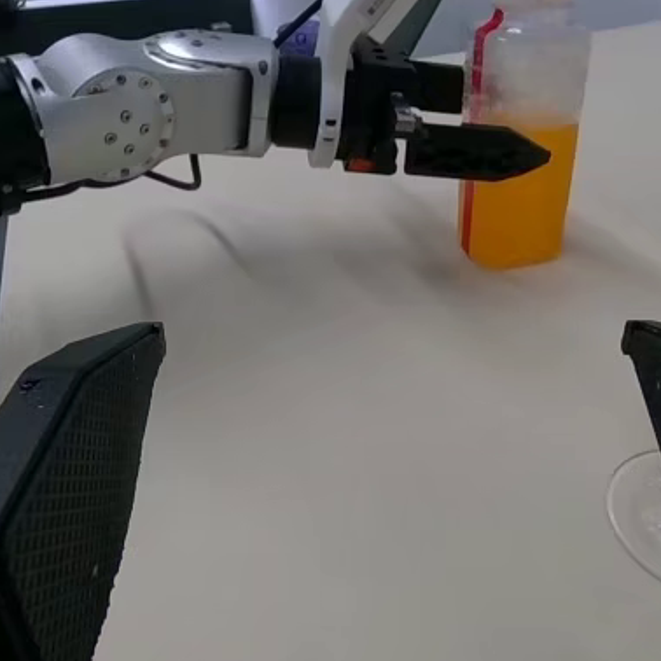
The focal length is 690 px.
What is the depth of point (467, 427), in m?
0.30
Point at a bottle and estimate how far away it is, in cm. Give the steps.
Location: (530, 55)
Endpoints: (466, 111), (577, 121)
Span in pixels = √((577 − 466)² + (121 − 111)²) = 111 px
Actual span ≈ 5.9 cm
Distance from the camera = focal length × actual span / span in pixels = 690 × 5.9 / 111 = 36.7 cm
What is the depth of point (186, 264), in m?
0.43
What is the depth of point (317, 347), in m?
0.35
